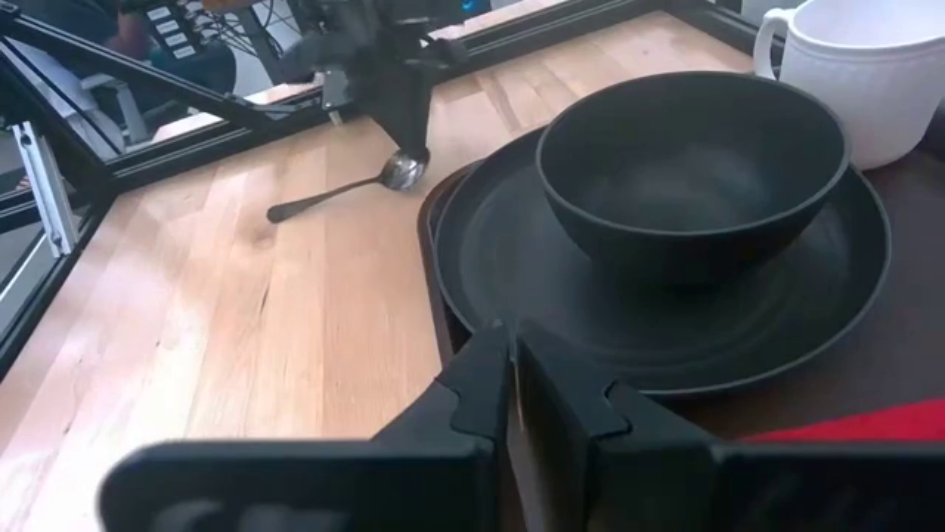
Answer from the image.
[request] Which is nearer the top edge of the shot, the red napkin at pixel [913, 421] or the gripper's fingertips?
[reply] the gripper's fingertips
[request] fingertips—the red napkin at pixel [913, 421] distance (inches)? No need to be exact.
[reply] 8 inches
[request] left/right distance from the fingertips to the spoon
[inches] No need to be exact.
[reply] 3 inches to the left
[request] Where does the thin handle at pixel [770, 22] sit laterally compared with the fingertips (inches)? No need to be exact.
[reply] 8 inches to the right
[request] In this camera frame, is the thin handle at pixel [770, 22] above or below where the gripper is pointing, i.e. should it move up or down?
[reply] up
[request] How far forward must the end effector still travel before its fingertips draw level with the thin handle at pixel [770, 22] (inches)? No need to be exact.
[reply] 11 inches
